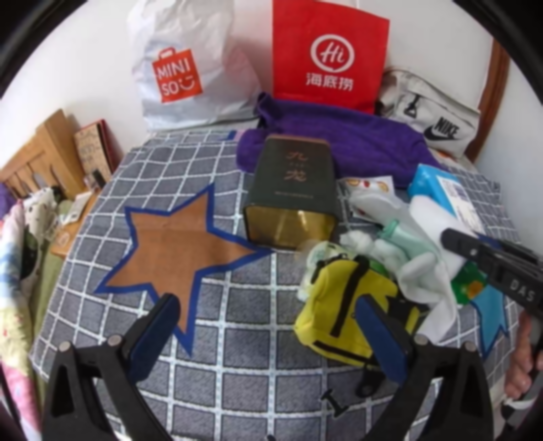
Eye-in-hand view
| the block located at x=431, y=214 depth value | 153 millimetres. |
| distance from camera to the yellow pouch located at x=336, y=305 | 139 millimetres. |
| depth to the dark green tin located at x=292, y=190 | 172 millimetres. |
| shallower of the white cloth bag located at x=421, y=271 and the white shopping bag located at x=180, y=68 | The white cloth bag. |
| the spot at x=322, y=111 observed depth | 367 millimetres. |
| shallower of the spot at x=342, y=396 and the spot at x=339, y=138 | The spot at x=342, y=396. |
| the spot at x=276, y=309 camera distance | 174 millimetres. |
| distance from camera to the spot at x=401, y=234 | 143 millimetres. |
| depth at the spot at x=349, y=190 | 205 millimetres. |
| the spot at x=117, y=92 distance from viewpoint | 386 millimetres. |
